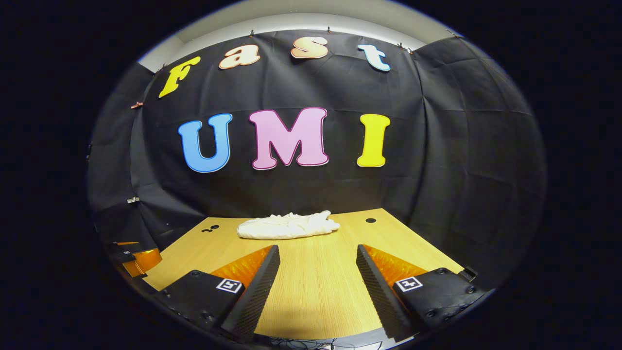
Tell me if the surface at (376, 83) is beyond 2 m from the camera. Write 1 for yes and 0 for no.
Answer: 0
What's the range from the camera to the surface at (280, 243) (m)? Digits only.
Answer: 0.600
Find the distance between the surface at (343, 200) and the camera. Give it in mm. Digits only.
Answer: 848
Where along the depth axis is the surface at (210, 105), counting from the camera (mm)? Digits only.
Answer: 540
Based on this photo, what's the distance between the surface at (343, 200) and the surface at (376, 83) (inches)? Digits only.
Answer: 30.1
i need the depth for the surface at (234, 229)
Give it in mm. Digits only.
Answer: 702
